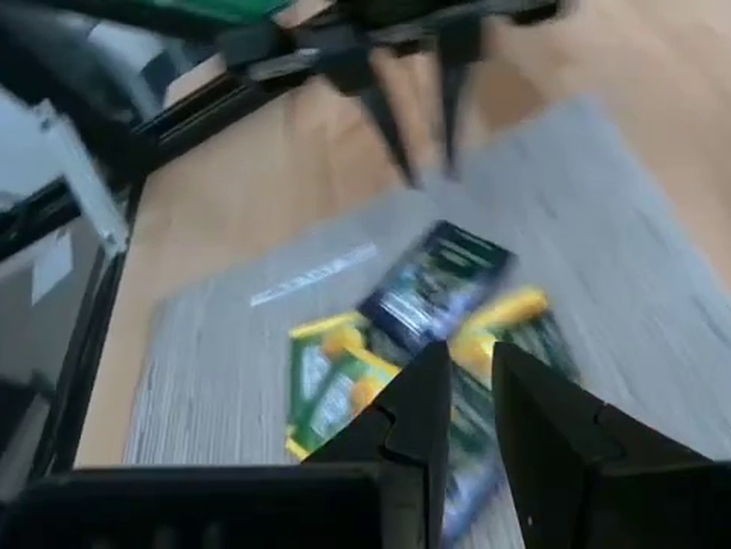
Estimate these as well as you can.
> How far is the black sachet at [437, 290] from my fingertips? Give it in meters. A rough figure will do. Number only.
0.16
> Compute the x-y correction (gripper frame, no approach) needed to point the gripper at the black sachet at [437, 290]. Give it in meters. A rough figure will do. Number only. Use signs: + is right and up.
(-0.01, -0.05)
